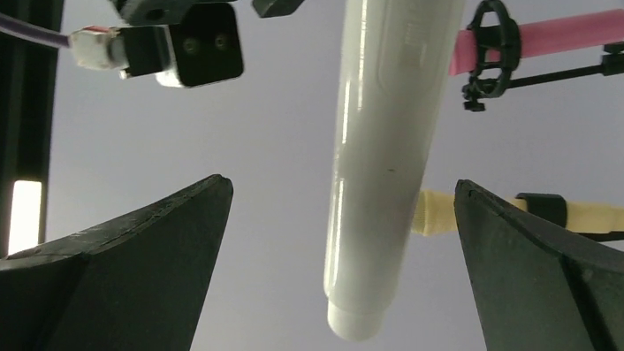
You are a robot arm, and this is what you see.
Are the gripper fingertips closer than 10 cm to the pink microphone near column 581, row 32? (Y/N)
N
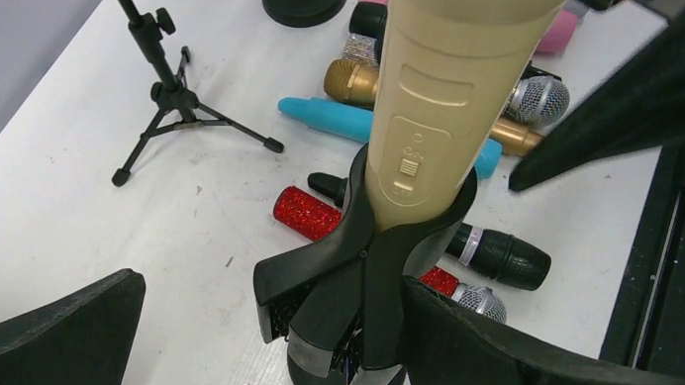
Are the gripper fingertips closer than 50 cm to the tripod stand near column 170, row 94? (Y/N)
Y
